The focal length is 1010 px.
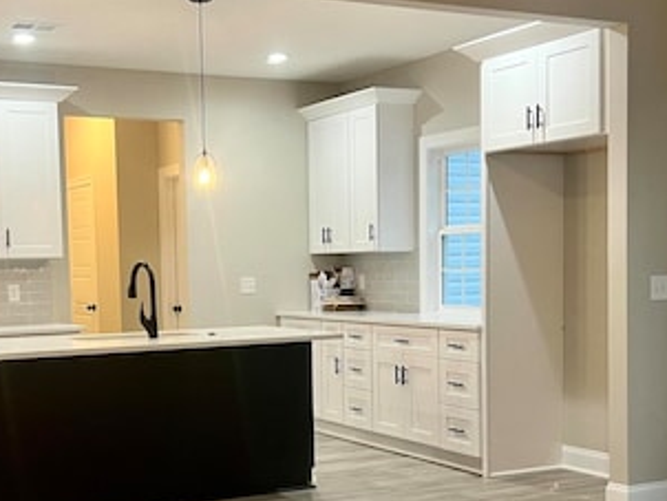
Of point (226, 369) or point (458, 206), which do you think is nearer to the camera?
point (226, 369)

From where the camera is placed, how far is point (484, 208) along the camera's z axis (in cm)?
606

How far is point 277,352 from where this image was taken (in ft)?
18.1

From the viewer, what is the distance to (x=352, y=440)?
721 centimetres

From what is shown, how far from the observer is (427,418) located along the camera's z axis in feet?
20.8

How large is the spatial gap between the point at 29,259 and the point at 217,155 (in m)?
1.67

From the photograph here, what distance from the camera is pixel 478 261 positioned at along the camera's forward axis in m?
7.03

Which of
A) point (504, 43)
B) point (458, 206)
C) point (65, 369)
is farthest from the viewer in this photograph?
point (458, 206)

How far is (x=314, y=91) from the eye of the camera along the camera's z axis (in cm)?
811

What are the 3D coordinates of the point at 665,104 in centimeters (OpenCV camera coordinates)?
(163, -71, 519)

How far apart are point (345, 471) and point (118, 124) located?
163 inches

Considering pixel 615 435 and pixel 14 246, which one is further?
pixel 14 246

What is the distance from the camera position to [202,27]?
6.09 m

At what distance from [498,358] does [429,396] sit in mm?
580

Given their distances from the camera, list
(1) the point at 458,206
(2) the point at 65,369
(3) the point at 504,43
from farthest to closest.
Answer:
(1) the point at 458,206, (3) the point at 504,43, (2) the point at 65,369

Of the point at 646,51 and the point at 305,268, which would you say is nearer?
the point at 646,51

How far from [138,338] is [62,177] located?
2021 mm

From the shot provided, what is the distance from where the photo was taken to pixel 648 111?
513 cm

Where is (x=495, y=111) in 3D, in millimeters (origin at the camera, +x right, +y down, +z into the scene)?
(938, -805, 6056)

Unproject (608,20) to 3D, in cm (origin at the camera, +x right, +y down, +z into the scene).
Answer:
(129, -108, 499)

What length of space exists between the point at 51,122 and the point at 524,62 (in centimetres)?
311

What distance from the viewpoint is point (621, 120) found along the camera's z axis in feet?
16.7

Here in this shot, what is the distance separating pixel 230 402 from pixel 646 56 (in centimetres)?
272
